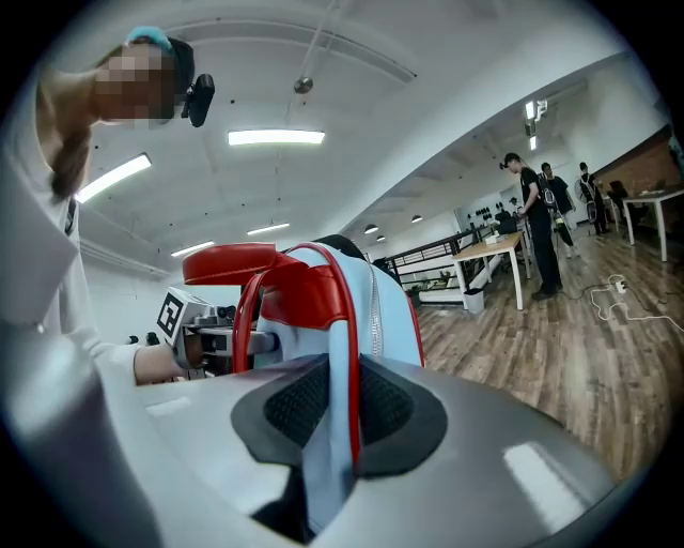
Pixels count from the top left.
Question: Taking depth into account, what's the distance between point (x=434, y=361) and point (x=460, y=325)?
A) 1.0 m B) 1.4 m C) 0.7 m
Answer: C)

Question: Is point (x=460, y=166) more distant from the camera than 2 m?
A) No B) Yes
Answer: B)

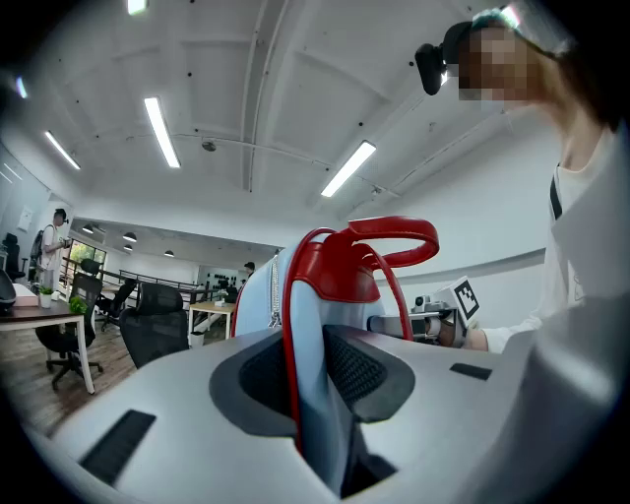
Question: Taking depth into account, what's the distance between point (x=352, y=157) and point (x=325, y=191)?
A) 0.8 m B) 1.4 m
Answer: A)

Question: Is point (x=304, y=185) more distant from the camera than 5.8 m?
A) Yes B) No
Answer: B)

